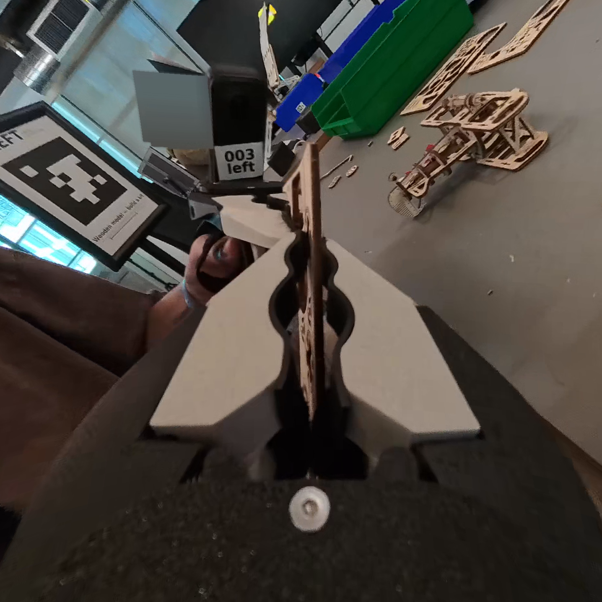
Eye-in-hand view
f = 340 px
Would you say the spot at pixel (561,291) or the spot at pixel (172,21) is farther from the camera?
spot at pixel (172,21)

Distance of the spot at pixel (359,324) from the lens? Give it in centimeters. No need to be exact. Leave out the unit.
9

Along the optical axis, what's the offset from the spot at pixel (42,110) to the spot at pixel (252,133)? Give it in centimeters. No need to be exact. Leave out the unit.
-42

